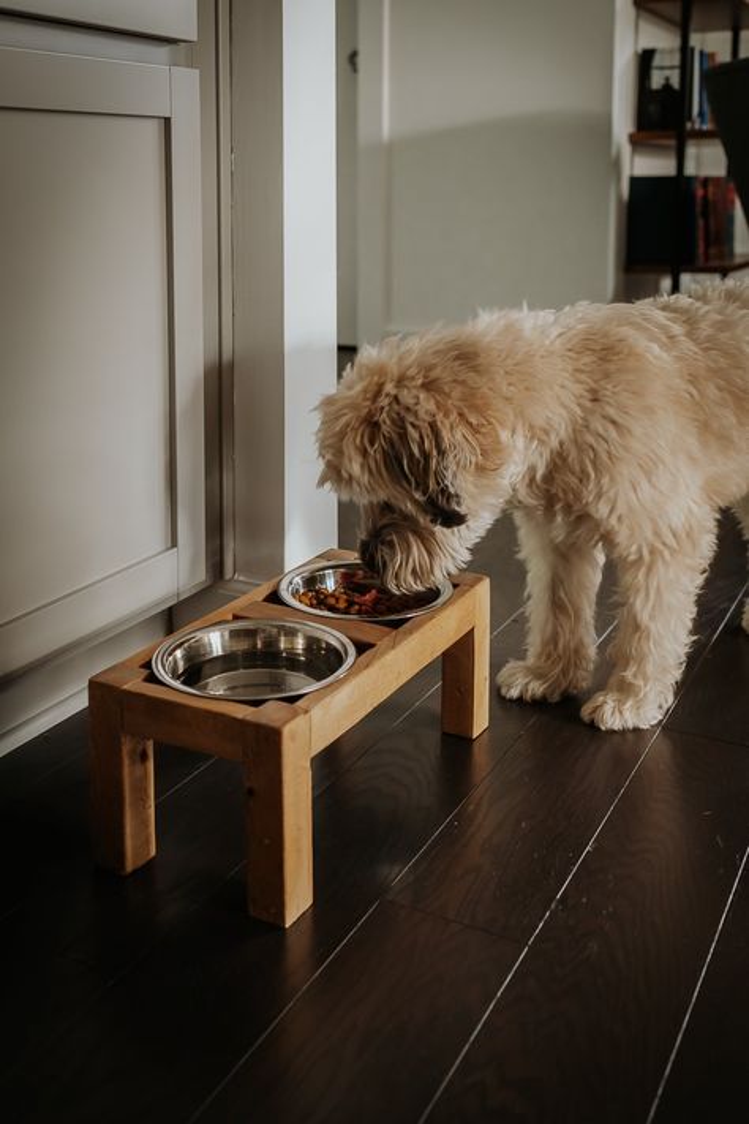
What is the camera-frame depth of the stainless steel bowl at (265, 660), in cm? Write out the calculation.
Edges: (151, 660), (355, 660)
True size across the view ≈ 32.0 cm
Apparent size = 355 − 151 = 204 px
Focal length ≈ 1250 px
Distance = focal length × true size / apparent size = 1250 × 32.0 / 204 = 196.1 cm
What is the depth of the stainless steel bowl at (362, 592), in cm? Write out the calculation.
Edges: (279, 582), (446, 600)
True size across the view ≈ 29.3 cm
Apparent size = √((446 − 279)² + (600 − 582)²) = 168 px
Distance = focal length × true size / apparent size = 1250 × 29.3 / 168 = 218.0 cm
